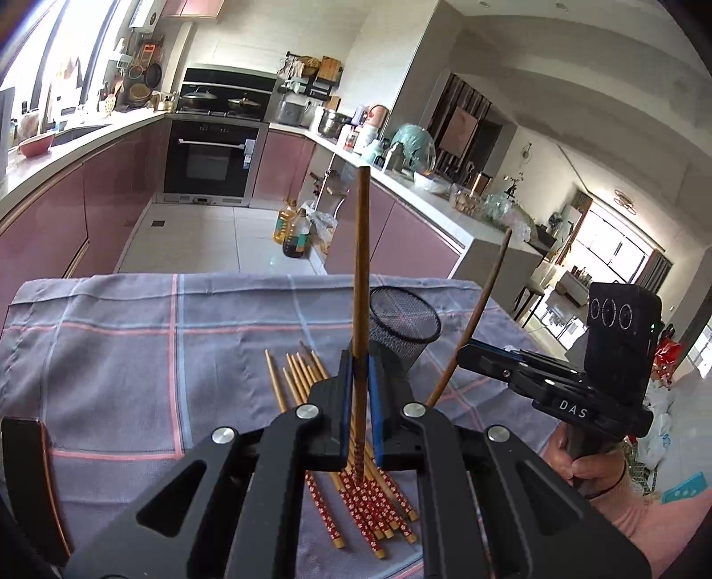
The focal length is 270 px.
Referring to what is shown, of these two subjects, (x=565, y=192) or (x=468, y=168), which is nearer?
(x=468, y=168)

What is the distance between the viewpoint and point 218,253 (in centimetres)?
162.1

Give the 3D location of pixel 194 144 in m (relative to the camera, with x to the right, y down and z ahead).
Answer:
(-1.310, -1.146, 1.681)

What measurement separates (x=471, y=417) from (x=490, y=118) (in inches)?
183.21

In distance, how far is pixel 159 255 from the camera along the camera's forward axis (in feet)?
4.52

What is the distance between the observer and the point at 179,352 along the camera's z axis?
24.6cm

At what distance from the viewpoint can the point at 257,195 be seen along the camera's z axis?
2.26 m

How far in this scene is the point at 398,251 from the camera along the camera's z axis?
1.07 meters

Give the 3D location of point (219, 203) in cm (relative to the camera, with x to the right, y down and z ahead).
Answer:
(-123.0, -74.4, 213.5)

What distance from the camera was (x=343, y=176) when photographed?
1614mm

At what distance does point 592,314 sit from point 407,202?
919 mm

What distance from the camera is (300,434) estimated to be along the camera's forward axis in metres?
0.07

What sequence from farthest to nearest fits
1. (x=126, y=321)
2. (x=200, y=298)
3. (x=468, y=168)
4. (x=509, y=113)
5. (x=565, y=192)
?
1. (x=565, y=192)
2. (x=509, y=113)
3. (x=468, y=168)
4. (x=200, y=298)
5. (x=126, y=321)

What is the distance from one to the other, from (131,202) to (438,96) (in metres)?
3.59

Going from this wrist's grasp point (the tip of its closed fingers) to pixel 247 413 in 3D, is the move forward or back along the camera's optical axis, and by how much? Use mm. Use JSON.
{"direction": "forward", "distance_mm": 98}

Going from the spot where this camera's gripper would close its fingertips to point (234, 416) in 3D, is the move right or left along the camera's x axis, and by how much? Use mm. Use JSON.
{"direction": "left", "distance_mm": 116}

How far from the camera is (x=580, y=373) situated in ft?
0.58

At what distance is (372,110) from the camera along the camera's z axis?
5.161 feet

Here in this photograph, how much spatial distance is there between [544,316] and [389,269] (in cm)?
376.8

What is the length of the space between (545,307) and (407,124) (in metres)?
3.68

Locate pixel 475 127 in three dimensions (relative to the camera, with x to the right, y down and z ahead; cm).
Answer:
(174.9, -237.9, 329.0)

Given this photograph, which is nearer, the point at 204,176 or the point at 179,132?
the point at 179,132

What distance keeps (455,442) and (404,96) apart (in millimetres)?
2021

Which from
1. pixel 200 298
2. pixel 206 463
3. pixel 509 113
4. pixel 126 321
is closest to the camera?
pixel 206 463

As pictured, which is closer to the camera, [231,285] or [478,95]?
[231,285]

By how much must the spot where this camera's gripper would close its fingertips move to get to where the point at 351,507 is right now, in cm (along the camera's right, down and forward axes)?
(-0.6, 15.8, 5.2)

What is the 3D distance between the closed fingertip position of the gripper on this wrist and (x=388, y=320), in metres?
0.18
